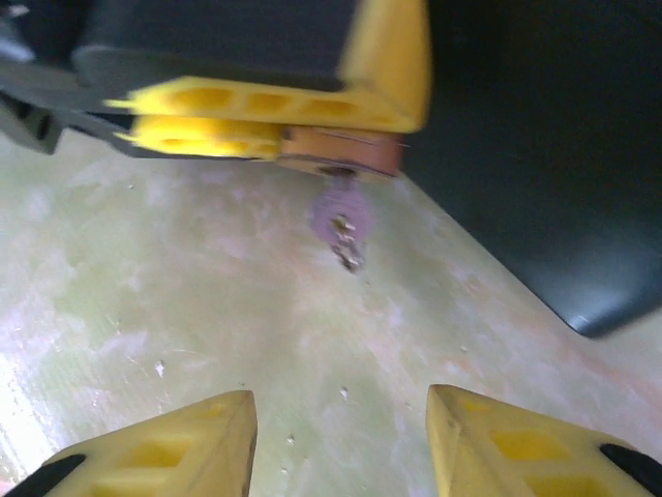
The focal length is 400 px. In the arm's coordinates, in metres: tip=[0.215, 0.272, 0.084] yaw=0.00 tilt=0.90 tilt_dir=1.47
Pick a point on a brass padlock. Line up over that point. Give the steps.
Brass padlock: pixel (341, 151)
Going straight down, the gripper lands at: (319, 424)
Error right in the image: about -0.002 m
Error up in the image: about 0.051 m
Image right, in the arm's axes = (cos(yaw), sin(yaw)) = (cos(0.00), sin(0.00)) = (1.000, 0.000)
Image up, in the arm's axes = (-sin(yaw), cos(yaw)) = (0.000, 1.000)
Move = error right * image right + error up * image up = -0.002 * (1.000, 0.000) + 0.051 * (0.000, 1.000) = (-0.002, 0.051) m
Target = tip + move = (0.215, 0.272) + (-0.002, 0.051) = (0.213, 0.323) m
Distance to move = sqrt((-0.002)^2 + 0.051^2) = 0.051 m
Lined up before the move (within 0.02 m)? 0.051 >= 0.02, so no
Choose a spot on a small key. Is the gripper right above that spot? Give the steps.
Small key: pixel (342, 222)
Going straight down, the gripper lands at: (319, 424)
Error right in the image: about 0.000 m
Error up in the image: about 0.040 m
Image right, in the arm's axes = (cos(yaw), sin(yaw)) = (cos(0.00), sin(0.00)) = (1.000, 0.000)
Image up, in the arm's axes = (-sin(yaw), cos(yaw)) = (0.000, 1.000)
Move = error right * image right + error up * image up = 0.000 * (1.000, 0.000) + 0.040 * (0.000, 1.000) = (0.000, 0.040) m
Target = tip + move = (0.215, 0.272) + (0.000, 0.040) = (0.215, 0.312) m
Distance to move = sqrt(0.000^2 + 0.040^2) = 0.040 m
Lined up (within 0.02 m)? 0.040 >= 0.02, so no
